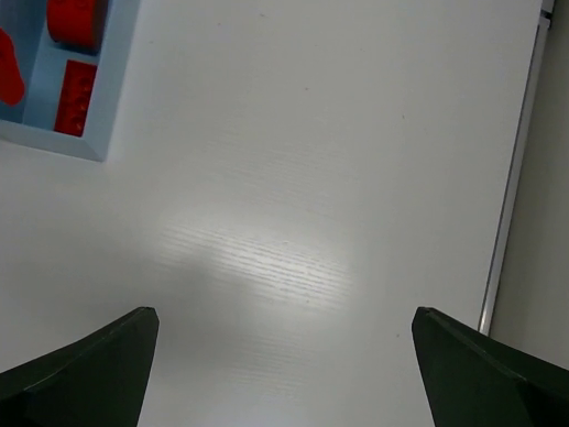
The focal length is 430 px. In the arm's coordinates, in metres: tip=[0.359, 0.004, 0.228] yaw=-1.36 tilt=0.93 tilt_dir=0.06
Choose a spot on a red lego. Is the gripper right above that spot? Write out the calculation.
Red lego: pixel (77, 3)
Going straight down, the gripper lands at: (233, 291)
Error right in the picture ~ -0.121 m
Error up in the picture ~ 0.219 m
Picture right, in the arm's axes = (cos(yaw), sin(yaw)) = (cos(-1.36), sin(-1.36)) = (0.209, -0.978)
Picture up, in the arm's axes = (-sin(yaw), cos(yaw)) = (0.978, 0.209)
Move = error right * picture right + error up * picture up = -0.121 * (0.209, -0.978) + 0.219 * (0.978, 0.209) = (0.189, 0.164) m
Goal = tip + move = (0.359, 0.004) + (0.189, 0.164) = (0.548, 0.168) m
Length of the move = sqrt(0.189**2 + 0.164**2) = 0.250 m
Lined up (within 0.02 m)? 0.250 >= 0.02, so no
